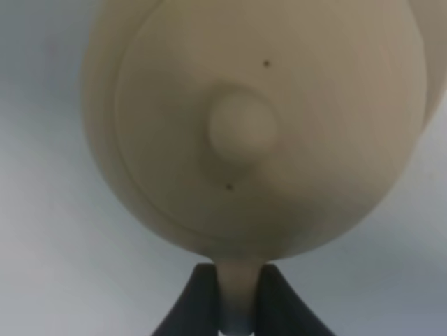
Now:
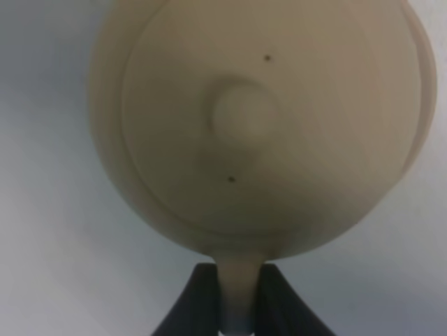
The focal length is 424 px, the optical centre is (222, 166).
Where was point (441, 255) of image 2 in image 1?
out of view
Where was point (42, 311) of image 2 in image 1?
[36, 295]
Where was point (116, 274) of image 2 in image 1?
[108, 256]
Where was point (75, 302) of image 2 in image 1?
[69, 285]
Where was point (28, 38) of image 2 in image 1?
out of view
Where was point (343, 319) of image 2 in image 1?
[350, 292]
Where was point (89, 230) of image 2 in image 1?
[75, 212]
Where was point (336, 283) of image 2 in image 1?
[342, 256]
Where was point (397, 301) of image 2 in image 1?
[407, 272]
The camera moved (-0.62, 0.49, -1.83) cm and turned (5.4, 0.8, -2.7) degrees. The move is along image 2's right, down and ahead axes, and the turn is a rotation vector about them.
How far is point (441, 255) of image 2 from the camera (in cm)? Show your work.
Match in image 1: out of view, so can't triangulate
Depth ≈ 19.9 cm
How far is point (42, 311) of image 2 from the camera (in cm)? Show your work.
Match in image 1: (36, 295)
Lens distortion: small
Corrected for the turn = (36, 295) rotated by (-5.4, -0.8, 2.7) degrees = (15, 332)
Parallax in x = 15 − 42 = -27 px
Pixels from centre = 15 − 222 = -207 px
Depth = (focal length × move right − pixels from centre × move ahead) ÷ parallax = (424 × (-0.62) − (-207) × (-1.83)) ÷ (-27) = (-262.88 − 378.81) ÷ (-27) = -641.69 ÷ (-27) = 23.8 cm
